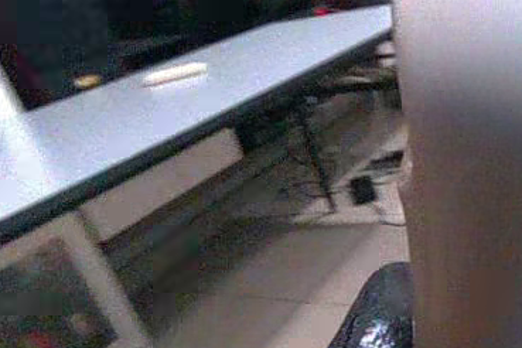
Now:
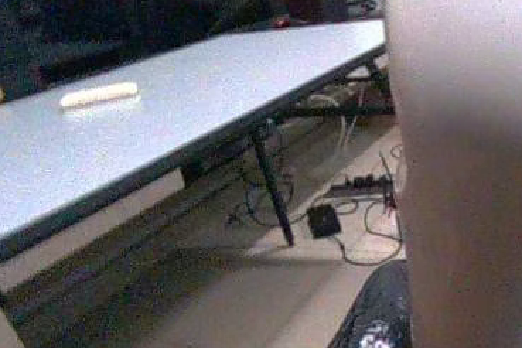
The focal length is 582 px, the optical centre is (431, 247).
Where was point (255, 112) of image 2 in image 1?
[299, 77]
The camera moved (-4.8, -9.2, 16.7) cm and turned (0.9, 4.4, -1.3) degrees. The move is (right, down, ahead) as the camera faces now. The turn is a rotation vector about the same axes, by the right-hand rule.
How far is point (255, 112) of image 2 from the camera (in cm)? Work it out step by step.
In image 1: (299, 77)
Lens distortion: small
Corrected for the turn = (299, 77) rotated by (-0.9, -4.4, 1.3) degrees = (256, 80)
Disparity in y = 80 - 112 = -32 px
Pixels from centre = 80 - 247 = -167 px
Depth = (focal length × move down - pixels from centre × move ahead) / disparity = (582 × (-9.2) - (-167) × 16.7) / (-32) = (-5354.4 - (-2788.9)) / (-32) = -2565.5 / (-32) = 80.2 cm
